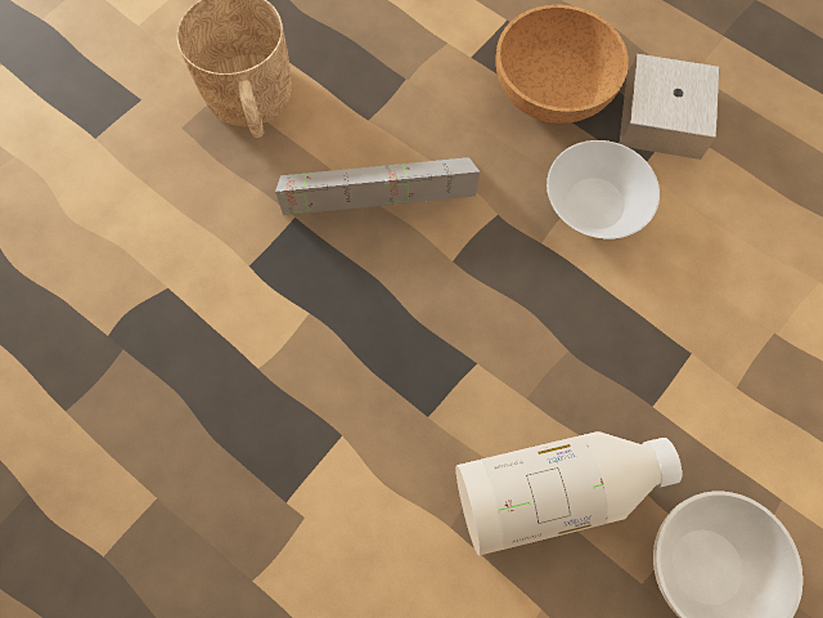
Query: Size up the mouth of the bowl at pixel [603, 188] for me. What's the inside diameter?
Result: About 0.083 meters.
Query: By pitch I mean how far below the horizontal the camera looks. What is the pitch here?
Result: About 69 deg.
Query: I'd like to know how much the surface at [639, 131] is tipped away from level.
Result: About 89 deg.
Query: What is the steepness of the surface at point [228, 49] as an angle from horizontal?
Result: About 84 deg.
